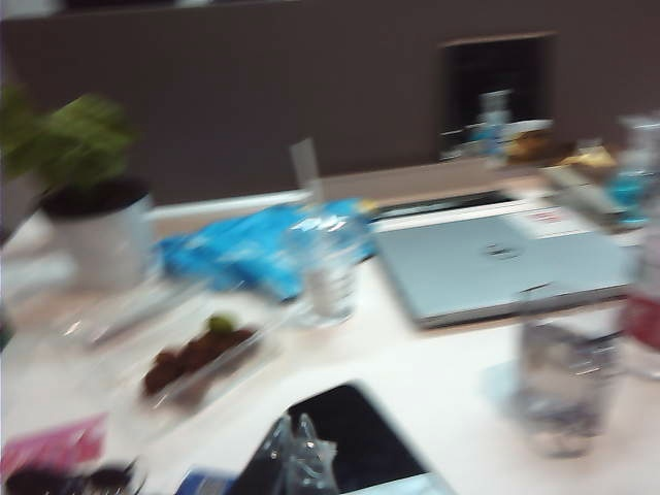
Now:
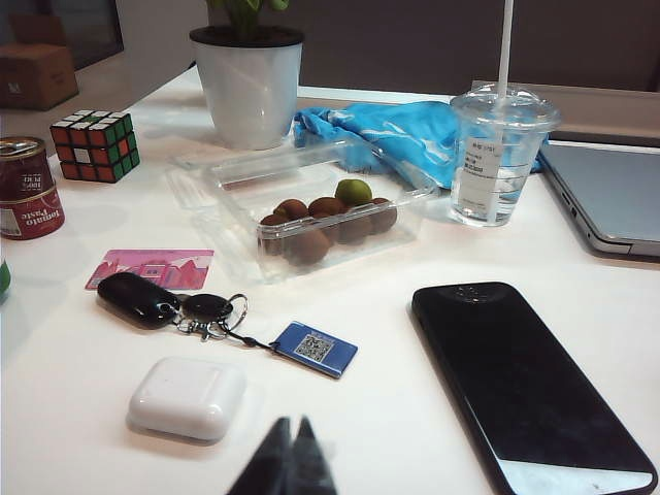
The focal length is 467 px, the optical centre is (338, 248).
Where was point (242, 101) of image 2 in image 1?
[104, 255]
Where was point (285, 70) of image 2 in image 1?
[135, 223]
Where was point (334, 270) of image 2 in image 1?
[219, 404]
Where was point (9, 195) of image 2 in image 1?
out of view
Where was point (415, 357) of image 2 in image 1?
hidden
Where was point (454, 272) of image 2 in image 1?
[316, 377]
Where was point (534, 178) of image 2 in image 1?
[370, 264]
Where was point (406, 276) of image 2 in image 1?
[280, 393]
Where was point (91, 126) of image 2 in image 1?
out of view
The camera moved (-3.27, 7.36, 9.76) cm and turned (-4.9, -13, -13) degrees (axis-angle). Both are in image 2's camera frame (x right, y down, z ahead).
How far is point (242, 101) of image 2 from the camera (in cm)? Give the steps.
In image 1: (104, 255)
Lens distortion: small
With the camera's turn undone = (104, 255) rotated by (4.9, 13, 13) degrees = (231, 179)
Disparity in y = 179 − 101 = 78 px
Pixels from centre = 179 − 248 = -69 px
Depth = (focal length × move down − pixels from centre × move ahead) / disparity = (467 × 7.36 − (-69) × 9.76) / 78 = (3437.12 − (-673.44)) / 78 = 4110.56 / 78 = 52.7 cm
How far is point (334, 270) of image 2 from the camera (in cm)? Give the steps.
In image 1: (219, 404)
Lens distortion: small
With the camera's turn undone = (219, 404) rotated by (4.9, 13, 13) degrees = (303, 339)
Disparity in y = 339 − 270 = 69 px
Pixels from centre = 339 − 248 = 91 px
Depth = (focal length × move down − pixels from centre × move ahead) / disparity = (467 × 7.36 − 91 × 9.76) / 69 = (3437.12 − 888.16) / 69 = 2548.96 / 69 = 36.9 cm
